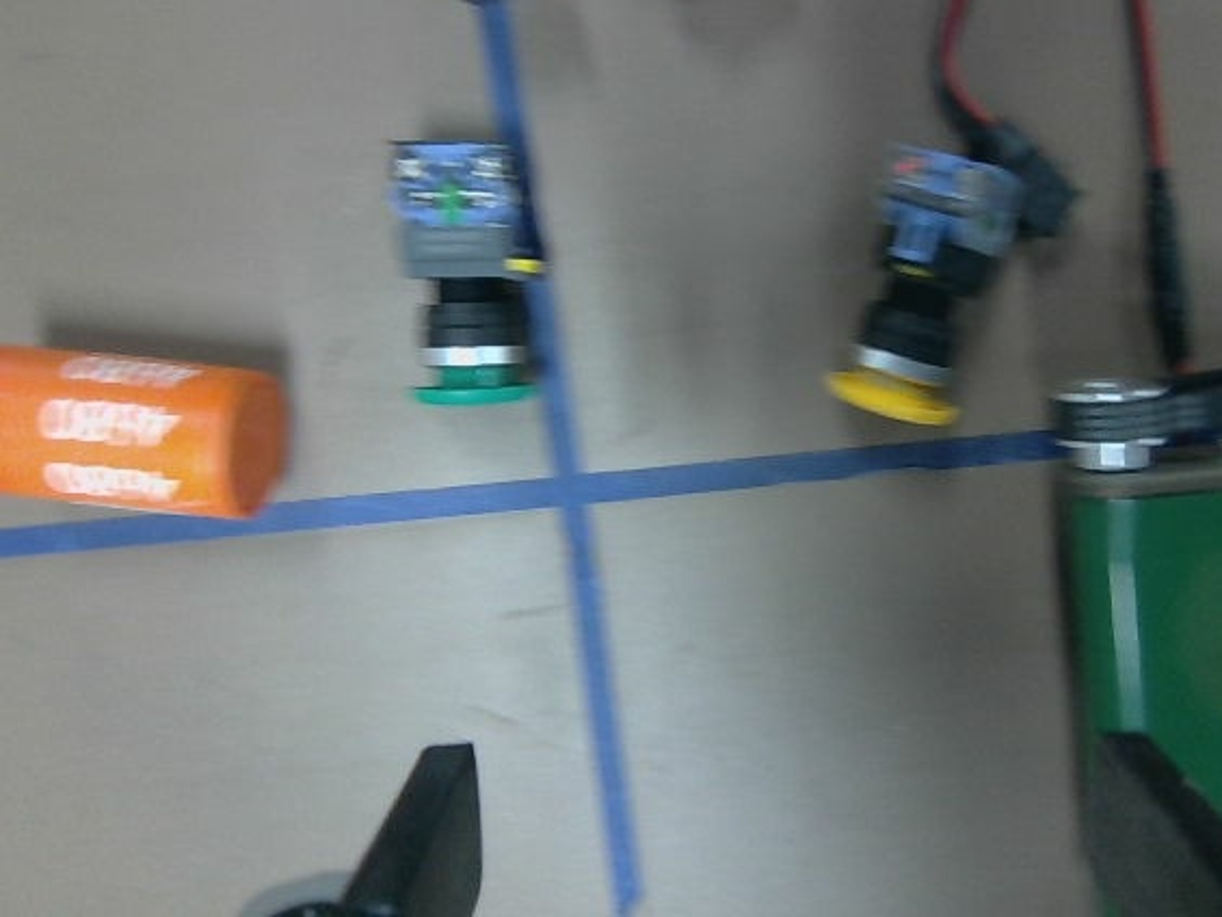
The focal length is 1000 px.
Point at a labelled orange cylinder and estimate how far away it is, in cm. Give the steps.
Pixel: (126, 431)
Edges: (131, 506), (147, 360)
Apparent size = sqrt((147 - 131)^2 + (506 - 360)^2) = 147 px
Actual size ≈ 4.3 cm
Distance from the camera = focal length * actual size / apparent size = 1000 * 4.3 / 147 = 29.3 cm
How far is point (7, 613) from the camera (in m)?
0.339
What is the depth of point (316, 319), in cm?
32.5
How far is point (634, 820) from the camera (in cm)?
35.1
